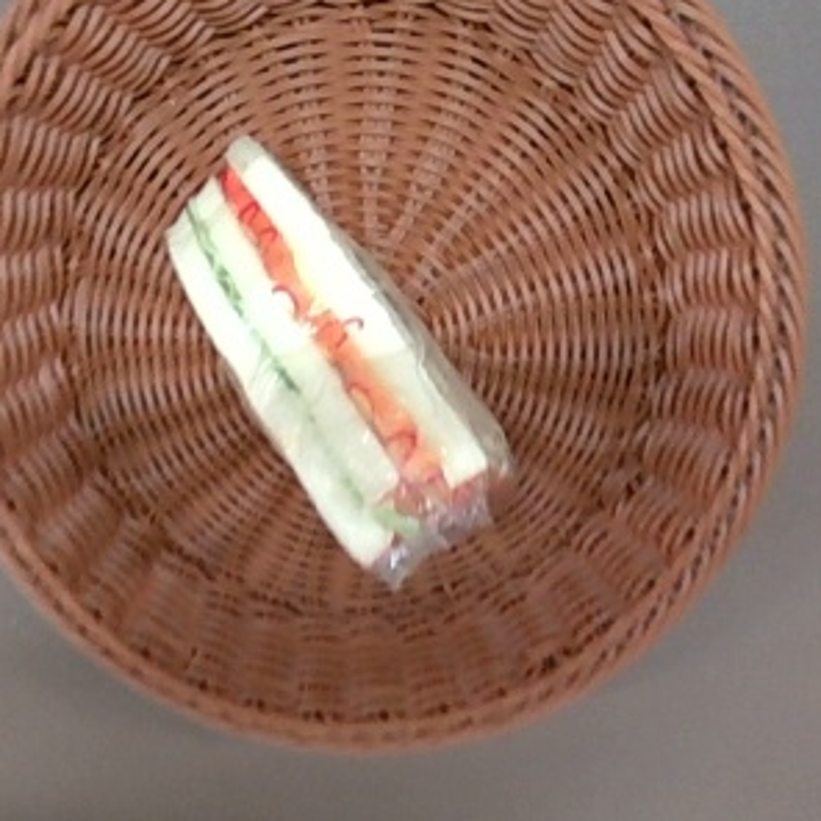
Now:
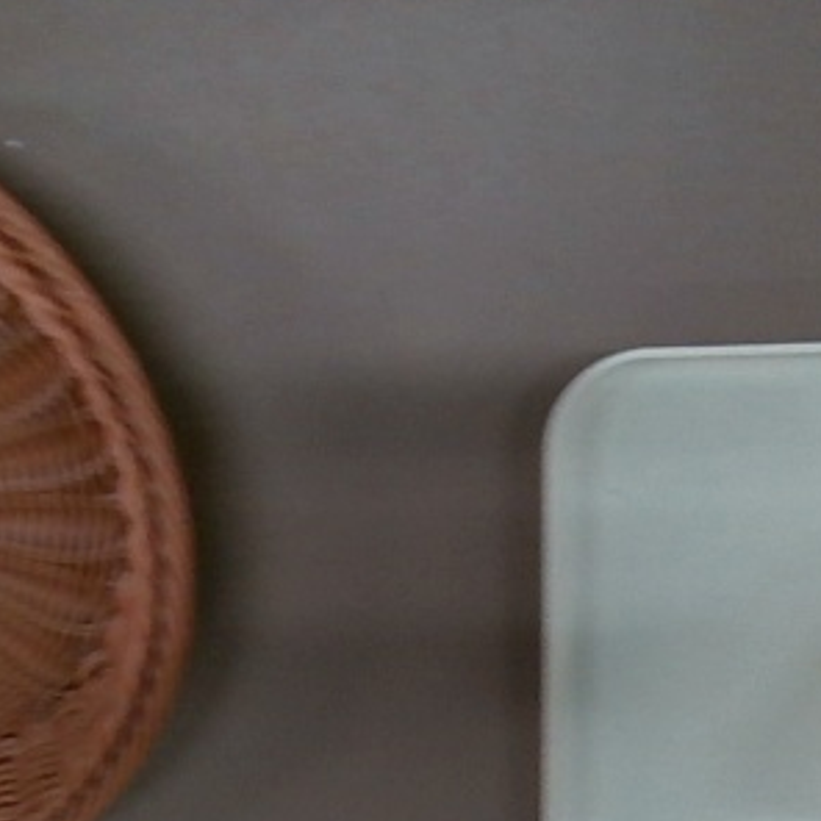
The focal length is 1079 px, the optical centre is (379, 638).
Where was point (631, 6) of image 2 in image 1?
out of view
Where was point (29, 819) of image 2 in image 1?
[599, 641]
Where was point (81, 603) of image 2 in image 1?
[619, 417]
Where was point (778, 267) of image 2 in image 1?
out of view
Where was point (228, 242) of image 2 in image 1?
[777, 4]
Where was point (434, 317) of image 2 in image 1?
out of view
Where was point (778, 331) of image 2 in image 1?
out of view
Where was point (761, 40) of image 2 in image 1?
out of view
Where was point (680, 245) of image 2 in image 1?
out of view
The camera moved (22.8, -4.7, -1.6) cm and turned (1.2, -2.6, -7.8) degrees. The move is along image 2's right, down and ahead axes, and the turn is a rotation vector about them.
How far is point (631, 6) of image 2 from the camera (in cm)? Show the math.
Same point in image 1: out of view, so can't triangulate
Depth ~ 33.3 cm
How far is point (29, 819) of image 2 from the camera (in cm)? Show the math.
Same point in image 1: (599, 641)
Lens distortion: small
Without the rotation = (599, 641) rotated by (-1.2, 2.6, 7.8) degrees = (646, 697)
Shift in x = 646 - 29 = 617 px
Pixels from centre = 646 - 379 = 267 px
Depth = (focal length * move right - pixels from centre * move ahead) / shift = (1079 * 22.8 - 267 * (-1.6)) / 617 = (24601.2 - (-427.2)) / 617 = 25028.4 / 617 = 40.6 cm
